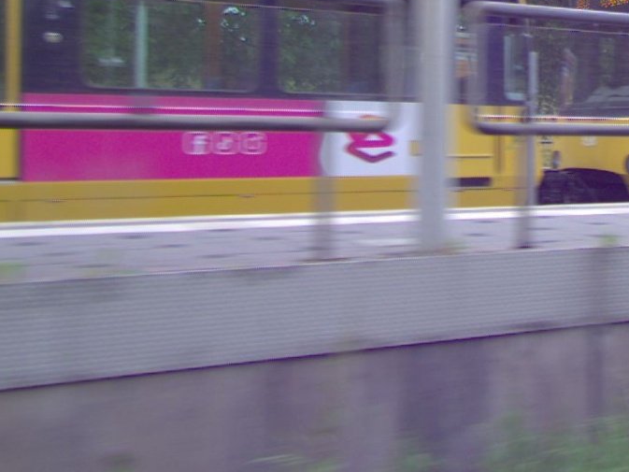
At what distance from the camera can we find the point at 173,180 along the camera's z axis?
867 cm

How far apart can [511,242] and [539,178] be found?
818 cm

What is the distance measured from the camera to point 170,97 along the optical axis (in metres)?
8.59

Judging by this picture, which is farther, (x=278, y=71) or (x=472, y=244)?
(x=278, y=71)

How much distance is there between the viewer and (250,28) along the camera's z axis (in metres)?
8.69

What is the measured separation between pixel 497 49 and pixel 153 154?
18.8 feet

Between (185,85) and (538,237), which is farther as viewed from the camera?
(185,85)

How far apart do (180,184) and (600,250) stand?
5790 mm

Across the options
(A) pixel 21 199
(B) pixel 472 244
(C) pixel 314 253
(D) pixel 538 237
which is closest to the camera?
(C) pixel 314 253

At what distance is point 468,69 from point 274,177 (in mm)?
5746

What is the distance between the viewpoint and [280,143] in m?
8.93

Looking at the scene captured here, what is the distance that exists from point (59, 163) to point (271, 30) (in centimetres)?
216

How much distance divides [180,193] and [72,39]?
1561mm

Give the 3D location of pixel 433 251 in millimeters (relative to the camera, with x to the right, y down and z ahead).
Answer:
(408, 57, 3182)

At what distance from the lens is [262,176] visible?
8.85 m

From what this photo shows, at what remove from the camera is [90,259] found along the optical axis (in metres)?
3.50

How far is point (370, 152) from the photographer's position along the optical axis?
363 inches

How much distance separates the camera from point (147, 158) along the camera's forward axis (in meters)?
8.58

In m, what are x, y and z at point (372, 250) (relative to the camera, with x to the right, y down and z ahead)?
(0.20, 0.05, 3.21)

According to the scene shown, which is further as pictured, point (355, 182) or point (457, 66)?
point (355, 182)

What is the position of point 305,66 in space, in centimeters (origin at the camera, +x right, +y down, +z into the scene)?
(-9, -157, 903)

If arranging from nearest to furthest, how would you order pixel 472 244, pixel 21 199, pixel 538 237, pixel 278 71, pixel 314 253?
pixel 314 253, pixel 472 244, pixel 538 237, pixel 21 199, pixel 278 71

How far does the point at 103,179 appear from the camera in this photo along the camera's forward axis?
334 inches
